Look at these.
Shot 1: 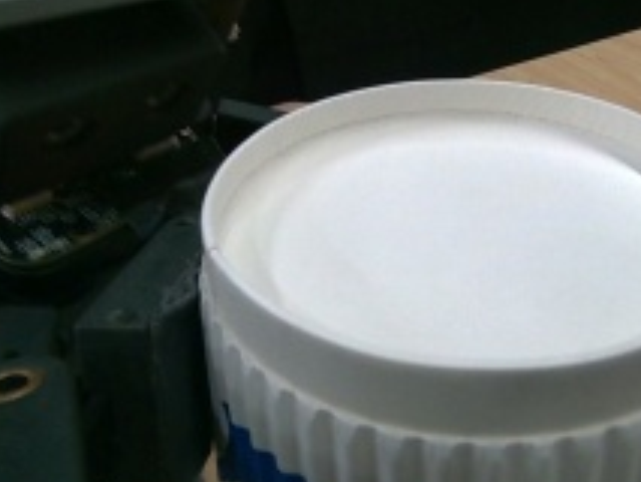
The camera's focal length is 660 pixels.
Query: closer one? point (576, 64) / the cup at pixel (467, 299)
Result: cup at pixel (467, 299)
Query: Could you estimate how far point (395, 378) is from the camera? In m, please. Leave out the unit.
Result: 0.055
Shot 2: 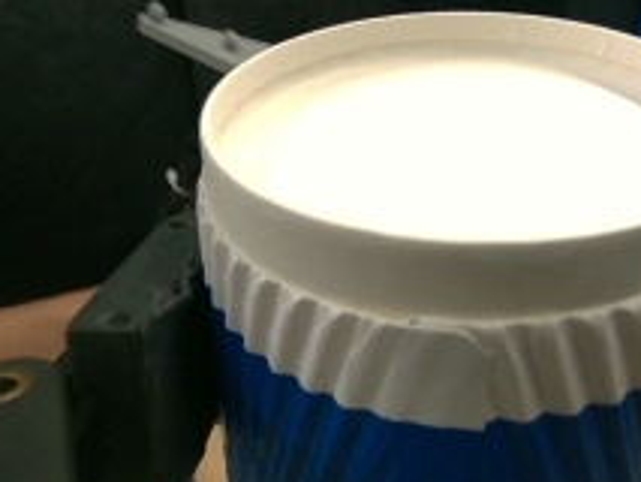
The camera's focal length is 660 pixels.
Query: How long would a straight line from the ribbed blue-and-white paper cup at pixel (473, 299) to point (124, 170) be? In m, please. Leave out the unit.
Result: 1.245
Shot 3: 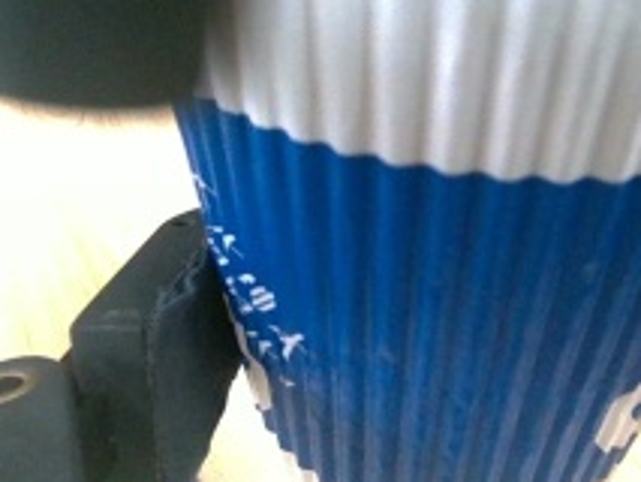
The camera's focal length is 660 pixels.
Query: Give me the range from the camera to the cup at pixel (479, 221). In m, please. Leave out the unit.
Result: 0.048
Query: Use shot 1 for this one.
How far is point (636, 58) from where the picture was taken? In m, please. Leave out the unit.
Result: 0.460
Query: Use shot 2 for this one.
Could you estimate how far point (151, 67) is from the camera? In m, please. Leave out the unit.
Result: 1.188
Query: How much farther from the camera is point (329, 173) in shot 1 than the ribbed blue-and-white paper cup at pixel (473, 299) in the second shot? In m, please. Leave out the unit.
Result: 0.029
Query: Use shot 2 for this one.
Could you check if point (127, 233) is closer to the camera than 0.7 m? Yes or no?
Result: no
